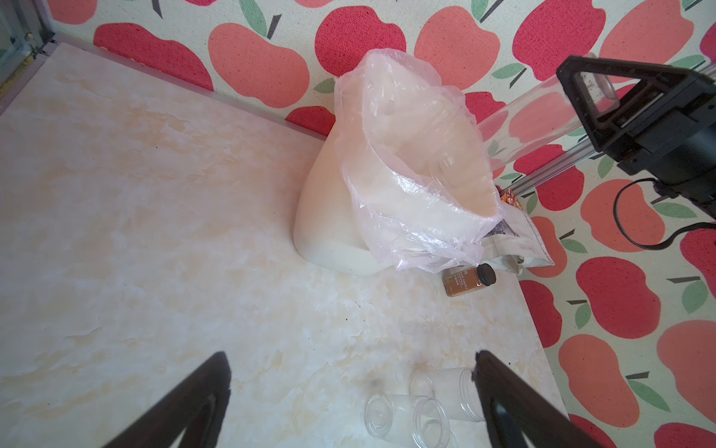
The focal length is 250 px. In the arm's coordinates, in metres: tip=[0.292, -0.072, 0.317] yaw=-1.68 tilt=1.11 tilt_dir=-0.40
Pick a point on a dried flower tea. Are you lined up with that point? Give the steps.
Dried flower tea: at (590, 81)
Spot straight below the gripper: (232, 381)
Gap right in the picture ~ 0.166 m
Gap up in the picture ~ 0.184 m
Picture right, in the arm's axes = (cos(yaw), sin(yaw)) = (cos(-1.68), sin(-1.68)) = (-0.109, -0.994)
Picture up, in the arm's axes = (-sin(yaw), cos(yaw)) = (0.994, -0.109)
Move = gap right * picture right + gap up * picture up = 0.166 * (-0.109, -0.994) + 0.184 * (0.994, -0.109) = (0.165, -0.185) m
New position = tip + move = (0.292, -0.072) + (0.165, -0.185) = (0.457, -0.257) m
Length of the move = sqrt(0.165**2 + (-0.185)**2) = 0.248 m
Lined up (within 0.02 m)? 0.248 >= 0.02, so no
